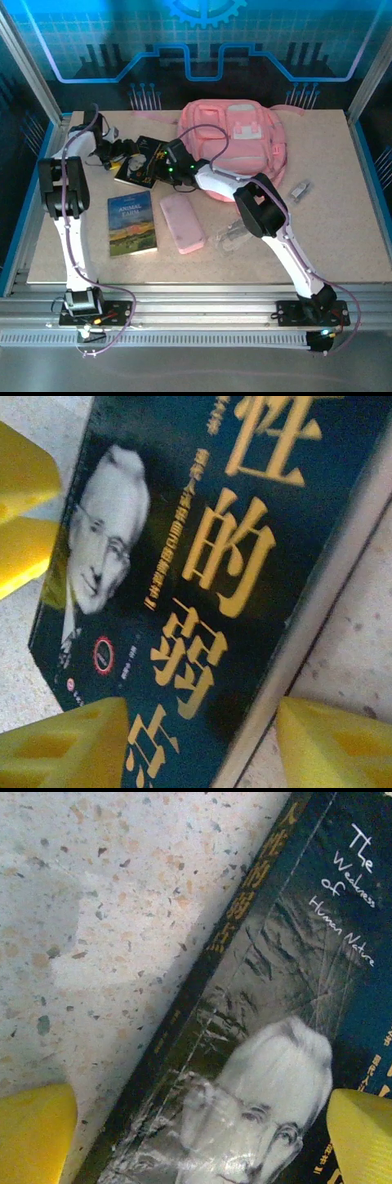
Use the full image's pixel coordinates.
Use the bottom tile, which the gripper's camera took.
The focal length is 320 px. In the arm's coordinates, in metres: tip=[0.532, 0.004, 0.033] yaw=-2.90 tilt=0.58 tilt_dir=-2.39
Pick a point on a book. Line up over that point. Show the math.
Book: at (304, 996)
Going straight down, the gripper lands at: (192, 1096)
Error right in the image ≈ 0.042 m
Error up in the image ≈ 0.027 m
Image right, in the arm's axes = (cos(yaw), sin(yaw)) = (cos(-2.90), sin(-2.90)) = (-0.971, -0.239)
Image up, in the arm's axes = (-sin(yaw), cos(yaw)) = (0.239, -0.971)
Move = error right × image right + error up × image up = 0.042 × (-0.971, -0.239) + 0.027 × (0.239, -0.971) = (-0.034, -0.036) m
Target = tip + move = (0.532, 0.004) + (-0.034, -0.036) = (0.498, -0.032) m
Distance to move = √((-0.034)² + (-0.036)²) = 0.050 m
Lined up to begin with (within 0.02 m)? 0.050 ≥ 0.02, so no
